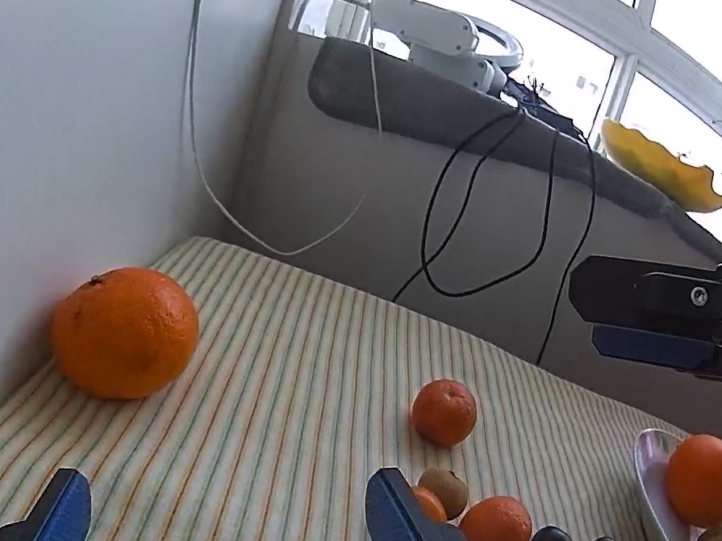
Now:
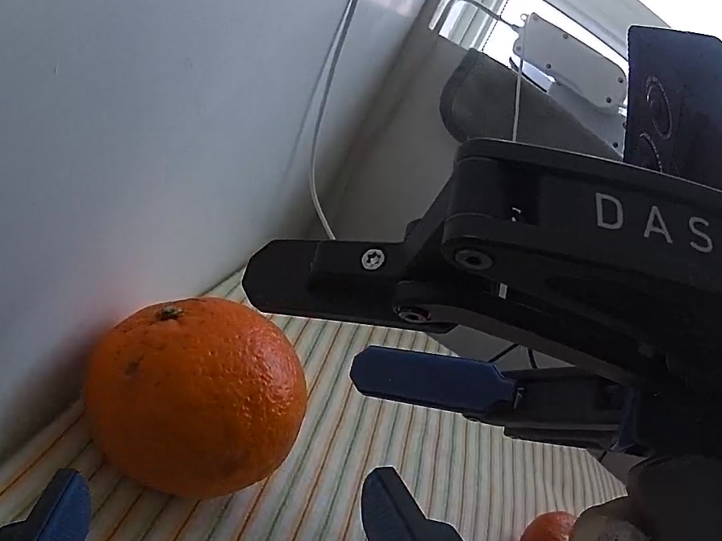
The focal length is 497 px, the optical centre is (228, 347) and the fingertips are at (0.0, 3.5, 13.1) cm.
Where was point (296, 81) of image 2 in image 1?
[161, 109]
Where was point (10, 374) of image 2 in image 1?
out of view
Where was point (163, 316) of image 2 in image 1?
[95, 283]
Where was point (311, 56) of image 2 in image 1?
[172, 85]
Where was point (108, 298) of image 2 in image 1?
[54, 279]
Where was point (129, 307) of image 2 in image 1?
[74, 282]
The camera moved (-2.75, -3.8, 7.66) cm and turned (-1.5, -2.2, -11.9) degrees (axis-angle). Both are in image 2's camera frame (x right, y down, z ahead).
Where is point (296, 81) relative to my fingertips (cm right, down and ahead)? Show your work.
Same point in image 1: (161, 109)
Lens distortion: too large to triangulate
Estimated depth ≈ 18.9 cm
Right of the camera ≈ 2.9 cm
Down from the camera ≈ -11.3 cm
From the fingertips = (right, down, depth) − fingertips = (2.9, -11.3, 18.9) − (0.0, 3.5, 13.1) = (2.9, -14.8, 5.8) cm
Between the fingers? no
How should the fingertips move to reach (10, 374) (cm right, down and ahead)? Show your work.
Same point in image 1: out of view, so can't triangulate
Estimated depth ≈ 12.5 cm
Right of the camera ≈ -5.9 cm
Down from the camera ≈ 0.7 cm
From the fingertips = (right, down, depth) − fingertips = (-5.9, 0.7, 12.5) − (0.0, 3.5, 13.1) = (-5.9, -2.8, -0.6) cm
Between the fingers? no
